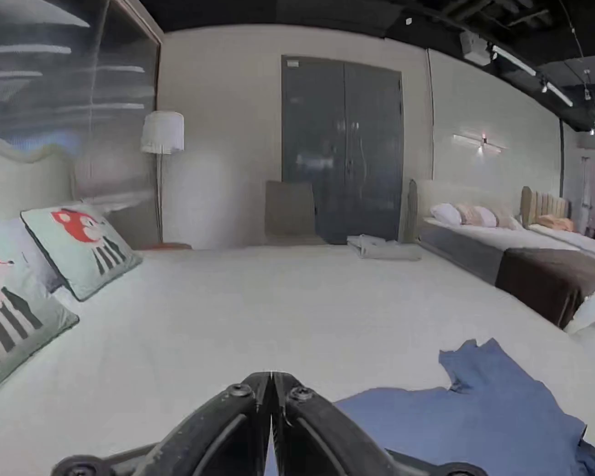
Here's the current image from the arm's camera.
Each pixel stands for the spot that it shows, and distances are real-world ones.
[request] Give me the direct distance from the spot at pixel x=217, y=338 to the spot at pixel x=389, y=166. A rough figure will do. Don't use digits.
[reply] Two hundred ninety-three centimetres.
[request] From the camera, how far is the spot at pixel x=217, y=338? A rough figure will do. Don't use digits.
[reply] Fifty-two centimetres.
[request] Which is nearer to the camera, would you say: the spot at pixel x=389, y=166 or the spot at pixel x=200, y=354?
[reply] The spot at pixel x=200, y=354.
